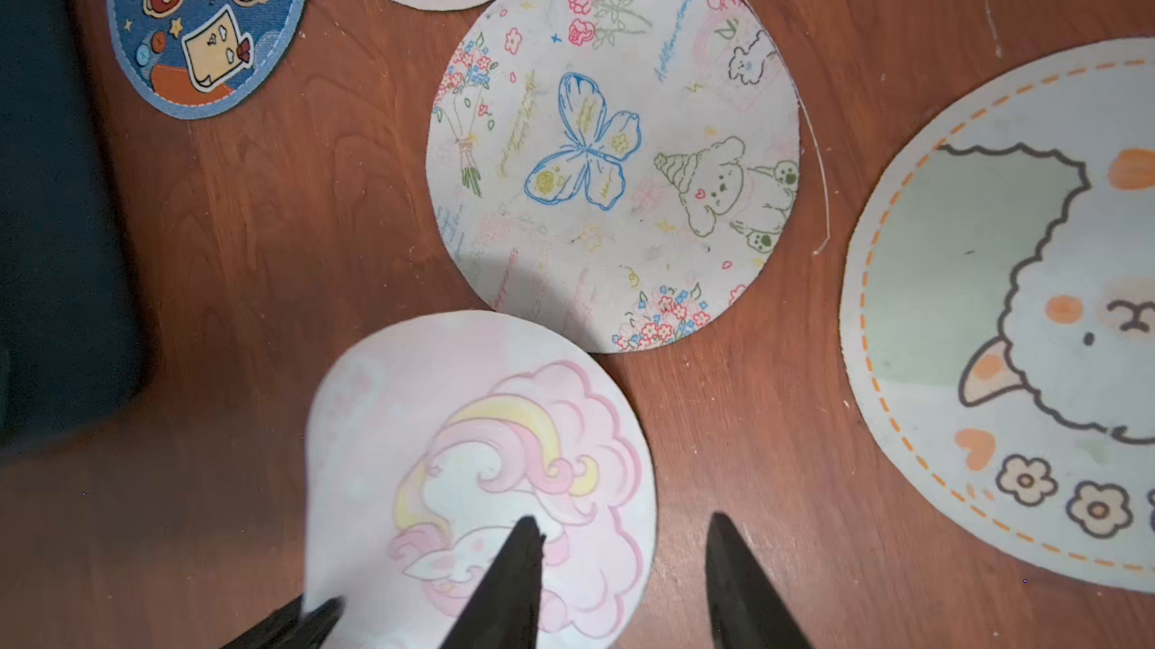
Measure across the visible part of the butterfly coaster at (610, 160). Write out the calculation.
Real span: about 18.0 cm
Edges: (445, 72), (786, 224)
Span in pixels = sqrt((786 - 445)^2 + (224 - 72)^2) = 373 px
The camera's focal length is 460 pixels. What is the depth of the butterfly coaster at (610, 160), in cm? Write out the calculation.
Distance = focal length * real span / span in pixels = 460 * 18.0 / 373 = 22.2 cm
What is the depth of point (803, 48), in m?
0.187
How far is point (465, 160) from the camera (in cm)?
22.8
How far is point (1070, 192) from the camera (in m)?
0.163
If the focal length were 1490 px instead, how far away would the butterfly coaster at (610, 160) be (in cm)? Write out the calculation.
Distance = focal length * real span / span in pixels = 1490 * 18.0 / 373 = 71.9 cm
